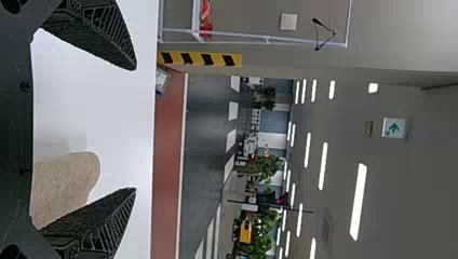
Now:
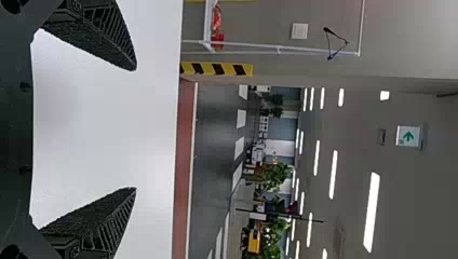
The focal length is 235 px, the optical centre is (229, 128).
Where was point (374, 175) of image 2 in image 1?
[361, 166]
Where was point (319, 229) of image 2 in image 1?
[308, 219]
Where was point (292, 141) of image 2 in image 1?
[283, 134]
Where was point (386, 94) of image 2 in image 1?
[374, 86]
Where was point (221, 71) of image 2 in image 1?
[211, 62]
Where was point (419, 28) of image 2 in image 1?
[405, 20]
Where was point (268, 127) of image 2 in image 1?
[260, 120]
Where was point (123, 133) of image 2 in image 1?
[92, 113]
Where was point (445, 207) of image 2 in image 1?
[426, 196]
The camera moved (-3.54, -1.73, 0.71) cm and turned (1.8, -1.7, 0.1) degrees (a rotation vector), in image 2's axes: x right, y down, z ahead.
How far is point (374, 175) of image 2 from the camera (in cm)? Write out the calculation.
Same point in image 1: (361, 166)
Lens distortion: small
With the camera's turn undone = (361, 166) rotated by (-1.8, 1.7, -0.1) degrees = (371, 174)
Disparity in x = 371 - 374 = -3 px, too small to triangulate
Depth: about 366.3 cm
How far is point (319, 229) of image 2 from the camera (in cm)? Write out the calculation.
Same point in image 1: (308, 219)
Lens distortion: small
With the camera's turn undone = (308, 219) rotated by (-1.8, 1.7, -0.1) degrees = (317, 228)
Disparity in x = 317 - 319 = -2 px, too small to triangulate
Depth: about 676.0 cm
